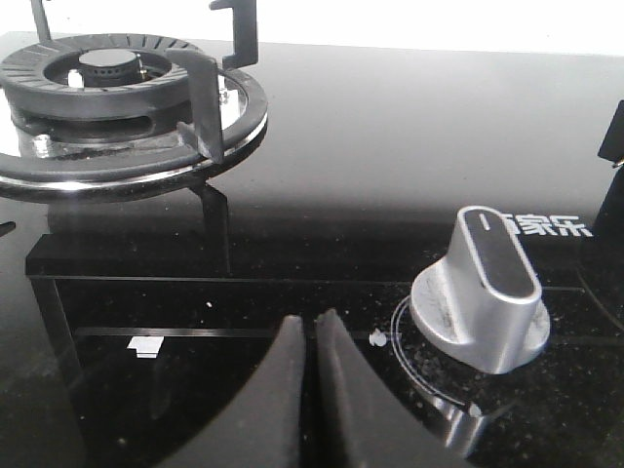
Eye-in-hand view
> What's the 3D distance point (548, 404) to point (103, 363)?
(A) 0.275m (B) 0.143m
B
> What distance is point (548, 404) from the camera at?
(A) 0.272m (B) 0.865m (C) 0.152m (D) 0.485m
C
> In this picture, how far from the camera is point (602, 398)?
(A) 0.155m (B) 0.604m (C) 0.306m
A
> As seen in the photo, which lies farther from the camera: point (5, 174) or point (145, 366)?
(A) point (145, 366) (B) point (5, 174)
B
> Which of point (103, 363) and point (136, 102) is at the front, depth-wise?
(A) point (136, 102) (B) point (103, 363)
B
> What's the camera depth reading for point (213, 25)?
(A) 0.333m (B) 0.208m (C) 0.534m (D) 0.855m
C
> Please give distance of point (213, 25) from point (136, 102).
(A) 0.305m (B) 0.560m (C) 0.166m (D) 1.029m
A
